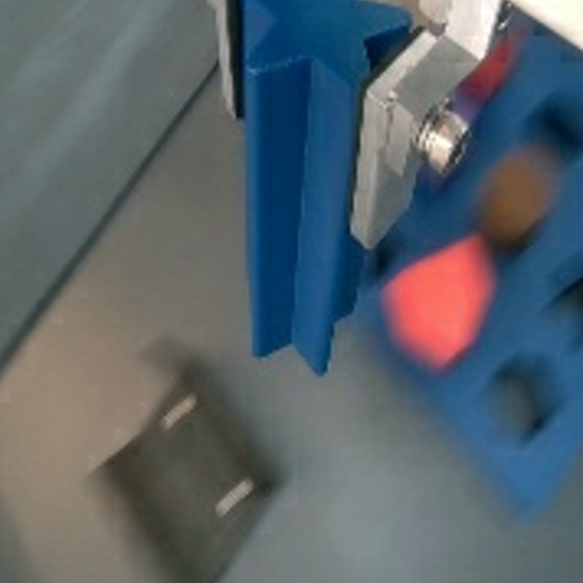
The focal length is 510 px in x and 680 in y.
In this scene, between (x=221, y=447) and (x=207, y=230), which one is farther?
(x=207, y=230)

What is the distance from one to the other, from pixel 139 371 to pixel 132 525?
108mm

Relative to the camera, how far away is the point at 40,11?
0.460 m

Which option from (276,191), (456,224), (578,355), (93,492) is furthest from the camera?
(93,492)

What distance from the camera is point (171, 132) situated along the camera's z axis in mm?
524

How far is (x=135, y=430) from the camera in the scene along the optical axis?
48.1 centimetres

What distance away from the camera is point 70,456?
49.3 centimetres

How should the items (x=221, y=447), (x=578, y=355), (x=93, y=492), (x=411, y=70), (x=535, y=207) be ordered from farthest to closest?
(x=93, y=492), (x=221, y=447), (x=578, y=355), (x=535, y=207), (x=411, y=70)

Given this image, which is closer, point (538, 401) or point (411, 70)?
point (411, 70)

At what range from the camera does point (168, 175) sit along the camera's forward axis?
0.517 metres

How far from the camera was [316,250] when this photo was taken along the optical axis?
0.148 m

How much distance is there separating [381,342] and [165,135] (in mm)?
284

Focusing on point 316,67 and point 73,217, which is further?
point 73,217

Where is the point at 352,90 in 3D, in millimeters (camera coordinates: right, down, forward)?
(13, -34, 111)

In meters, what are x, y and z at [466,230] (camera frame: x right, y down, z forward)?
(0.132, -0.035, 0.384)

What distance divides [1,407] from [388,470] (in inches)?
15.23

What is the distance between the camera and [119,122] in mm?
504

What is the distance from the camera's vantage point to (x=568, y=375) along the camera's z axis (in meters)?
0.351

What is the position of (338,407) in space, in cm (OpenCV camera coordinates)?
(4.0, 7.3, 43.7)

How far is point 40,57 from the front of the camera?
469 mm

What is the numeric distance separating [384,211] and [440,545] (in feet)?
1.089

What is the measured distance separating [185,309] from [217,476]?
12.0 cm

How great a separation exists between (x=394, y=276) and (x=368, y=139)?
28.7 cm
